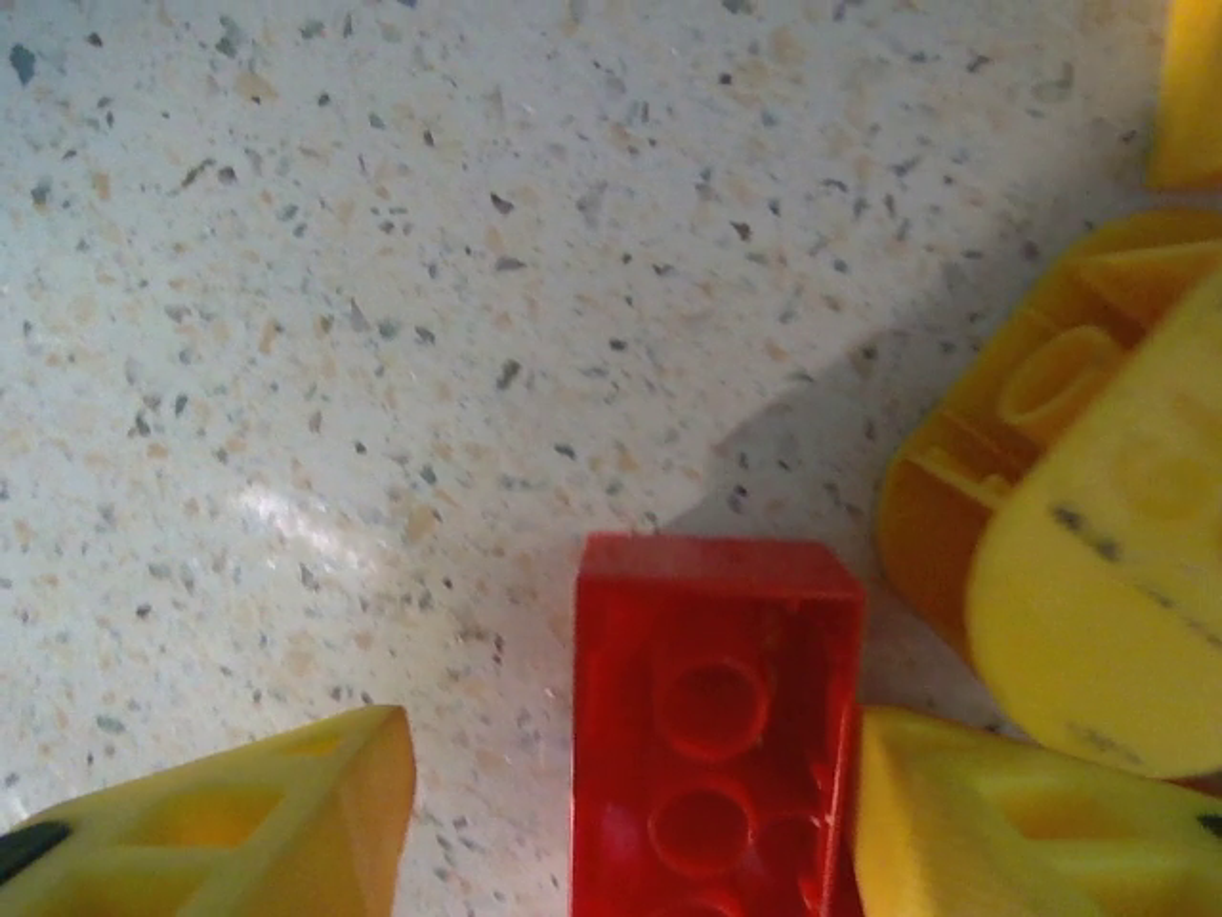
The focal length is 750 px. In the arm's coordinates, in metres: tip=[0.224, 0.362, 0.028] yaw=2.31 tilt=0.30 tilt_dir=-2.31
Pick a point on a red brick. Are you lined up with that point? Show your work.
Red brick: at (716, 717)
Where the gripper would land: (625, 743)
Gap right in the image ≈ 0.010 m
Gap up in the image ≈ 0.007 m
Image right, in the arm's axes = (cos(yaw), sin(yaw)) = (cos(2.31), sin(2.31)) = (-0.674, 0.739)
Image up, in the arm's axes = (-sin(yaw), cos(yaw)) = (-0.739, -0.674)
Move = gap right · image right + gap up · image up = 0.010 · (-0.674, 0.739) + 0.007 · (-0.739, -0.674) = (-0.012, 0.003) m
Goal = tip + move = (0.224, 0.362) + (-0.012, 0.003) = (0.212, 0.365) m
Distance to move = √((-0.012)² + 0.003²) = 0.012 m
Lined up (within 0.02 m)? 0.012 < 0.02, so yes
